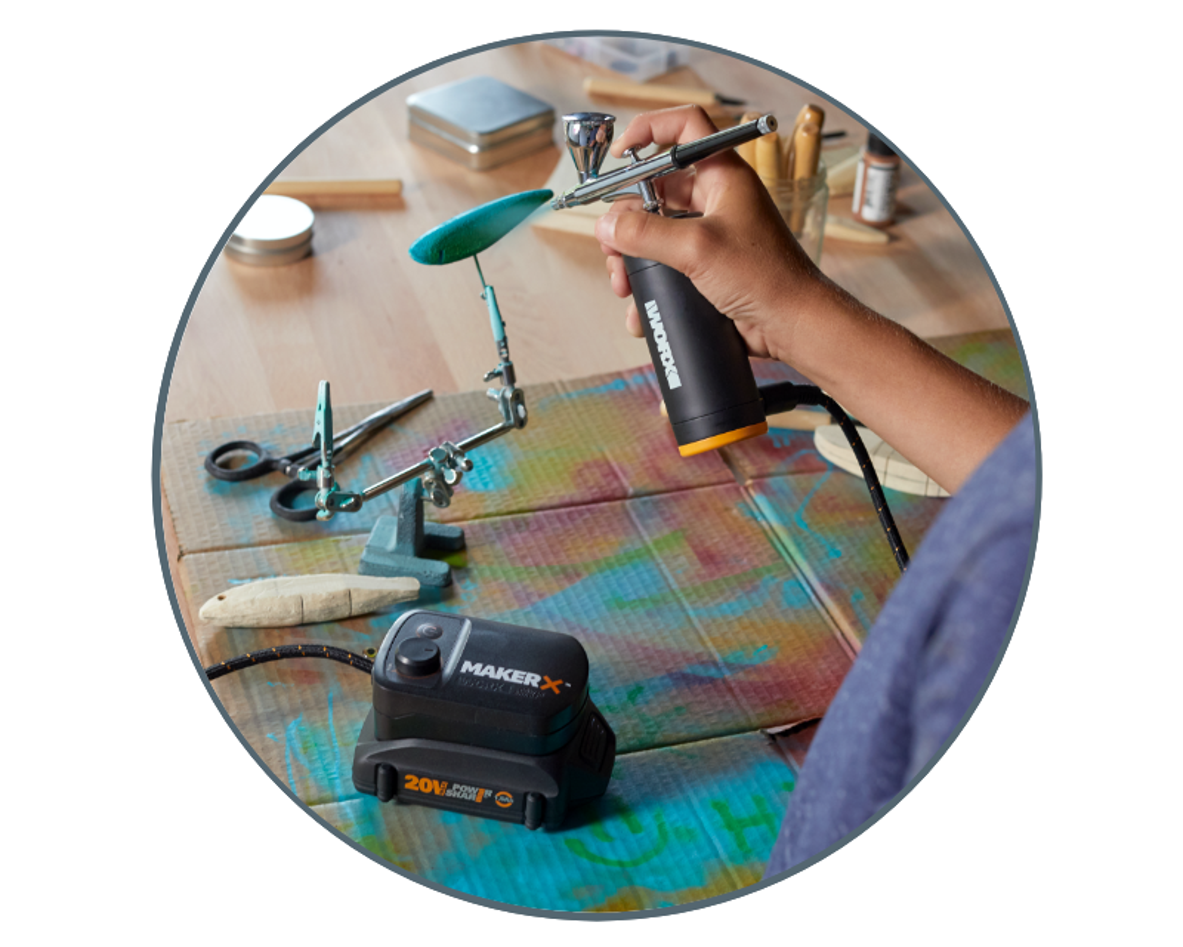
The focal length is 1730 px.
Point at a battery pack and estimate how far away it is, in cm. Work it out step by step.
Location: (484, 721)
Edge pixels: (374, 694), (614, 753)
Size in pixels = sqrt((614 - 374)^2 + (753 - 694)^2) = 247 px
Real size ≈ 11.8 cm
Depth = focal length * real size / size in pixels = 1730 * 11.8 / 247 = 82.6 cm
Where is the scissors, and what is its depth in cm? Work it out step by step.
Location: (300, 459)
Edge pixels: (209, 474), (431, 394)
Size in pixels = sqrt((431 - 209)^2 + (474 - 394)^2) = 236 px
Real size ≈ 13.7 cm
Depth = focal length * real size / size in pixels = 1730 * 13.7 / 236 = 100.4 cm
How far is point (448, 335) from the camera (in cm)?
113.0
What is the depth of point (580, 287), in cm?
118.8
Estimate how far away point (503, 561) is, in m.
0.96
